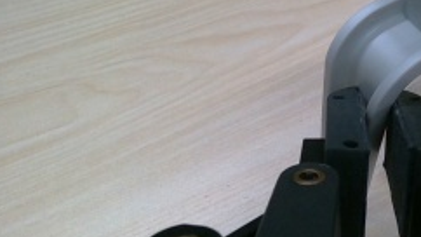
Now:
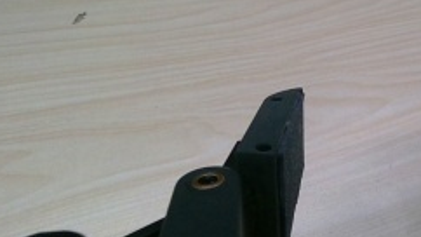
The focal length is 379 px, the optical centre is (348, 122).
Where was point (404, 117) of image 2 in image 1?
[323, 41]
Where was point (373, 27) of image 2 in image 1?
out of view
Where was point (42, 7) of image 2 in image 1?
out of view
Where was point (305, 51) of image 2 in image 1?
out of view
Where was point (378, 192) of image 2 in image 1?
[287, 131]
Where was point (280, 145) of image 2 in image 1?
on the gripper
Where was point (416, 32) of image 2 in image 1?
out of view
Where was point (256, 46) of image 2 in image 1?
out of view
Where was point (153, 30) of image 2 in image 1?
out of view
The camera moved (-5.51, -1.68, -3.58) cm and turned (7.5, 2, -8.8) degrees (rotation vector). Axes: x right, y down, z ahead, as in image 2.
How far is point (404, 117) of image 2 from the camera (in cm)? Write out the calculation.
Match in image 1: (323, 41)
Lens distortion: small
Without the rotation = (323, 41) rotated by (-7.5, -2, 8.8) degrees = (319, 88)
Parallax in x = 319 − 404 = -85 px
Pixels from centre = 319 − 348 = -29 px
Depth = (focal length × move right − pixels from centre × move ahead) ÷ parallax = (379 × (-5.51) − (-29) × (-3.58)) ÷ (-85) = (-2088.29 − 103.82) ÷ (-85) = -2192.11 ÷ (-85) = 25.8 cm
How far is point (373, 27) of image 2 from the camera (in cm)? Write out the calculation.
Match in image 1: out of view, so can't triangulate
Depth by eye ≈ 32.1 cm
